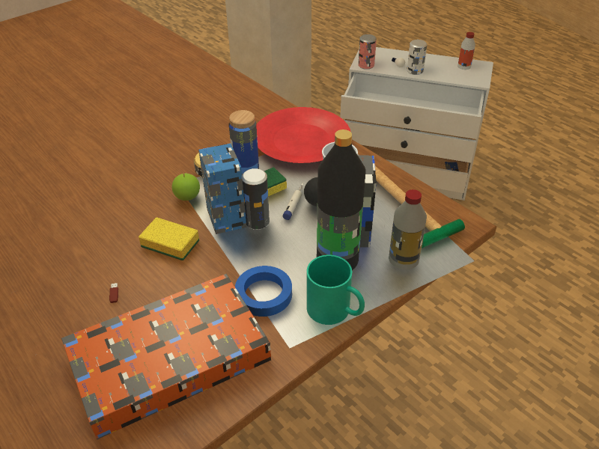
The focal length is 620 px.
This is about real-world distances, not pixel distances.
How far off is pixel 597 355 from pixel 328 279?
140.1cm

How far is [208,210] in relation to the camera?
1.39m

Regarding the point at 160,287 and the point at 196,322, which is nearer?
the point at 196,322

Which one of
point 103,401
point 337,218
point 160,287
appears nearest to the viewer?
point 103,401

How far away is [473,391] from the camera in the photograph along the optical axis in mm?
2054

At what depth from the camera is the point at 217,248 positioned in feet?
4.36

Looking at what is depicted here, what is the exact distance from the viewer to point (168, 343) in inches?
42.45

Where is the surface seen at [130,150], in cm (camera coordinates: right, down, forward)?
(-43.2, -19.0, 159.3)

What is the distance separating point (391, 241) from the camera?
1257 millimetres

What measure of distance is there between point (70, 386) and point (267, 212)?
52.4 centimetres

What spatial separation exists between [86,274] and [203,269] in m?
0.24

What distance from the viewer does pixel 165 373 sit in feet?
3.39

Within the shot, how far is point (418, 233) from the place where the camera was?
1211mm

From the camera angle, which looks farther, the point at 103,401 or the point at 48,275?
the point at 48,275

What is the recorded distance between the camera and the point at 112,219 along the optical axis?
55.00 inches

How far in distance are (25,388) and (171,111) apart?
0.89 m

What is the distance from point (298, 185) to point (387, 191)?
0.21 m

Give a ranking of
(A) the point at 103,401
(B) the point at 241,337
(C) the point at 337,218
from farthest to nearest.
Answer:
(C) the point at 337,218 → (B) the point at 241,337 → (A) the point at 103,401

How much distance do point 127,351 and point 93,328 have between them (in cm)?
8.7

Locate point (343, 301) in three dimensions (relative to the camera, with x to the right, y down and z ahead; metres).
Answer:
(0.080, 0.140, 1.141)

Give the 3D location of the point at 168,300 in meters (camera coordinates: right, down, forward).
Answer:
(-0.243, 0.140, 1.151)

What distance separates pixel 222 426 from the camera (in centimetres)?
102.0

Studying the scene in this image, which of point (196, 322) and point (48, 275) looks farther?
point (48, 275)
